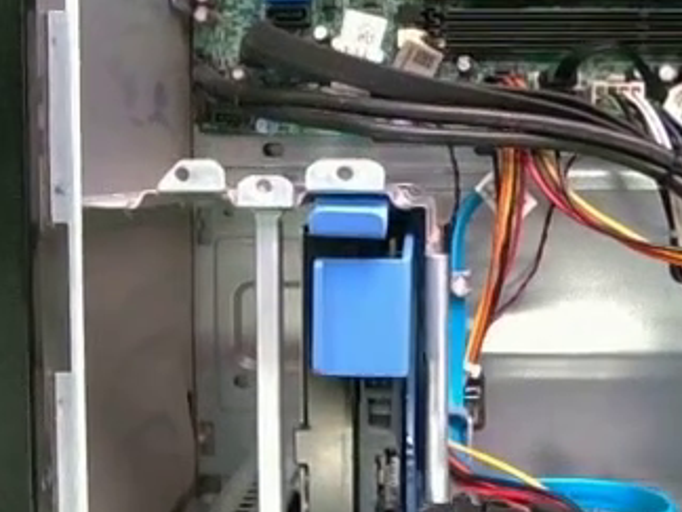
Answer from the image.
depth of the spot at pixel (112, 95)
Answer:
25.8 cm
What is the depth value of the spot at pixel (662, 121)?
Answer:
27.1 cm
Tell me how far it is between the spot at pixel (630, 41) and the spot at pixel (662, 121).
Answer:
4.4 cm
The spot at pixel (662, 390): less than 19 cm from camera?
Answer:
no
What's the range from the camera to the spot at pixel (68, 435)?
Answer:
18.7 cm
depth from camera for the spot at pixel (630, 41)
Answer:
29.9 cm
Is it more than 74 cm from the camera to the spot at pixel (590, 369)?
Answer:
no
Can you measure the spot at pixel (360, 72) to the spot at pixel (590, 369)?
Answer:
16.4 cm
